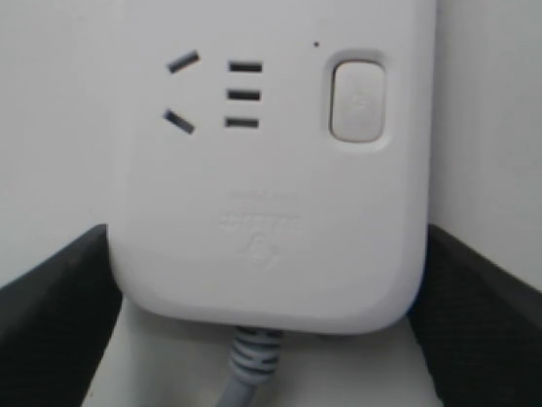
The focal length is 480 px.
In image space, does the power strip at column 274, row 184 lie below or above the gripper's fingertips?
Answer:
above
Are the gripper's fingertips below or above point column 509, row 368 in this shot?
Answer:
above
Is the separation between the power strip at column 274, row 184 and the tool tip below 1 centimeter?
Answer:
no
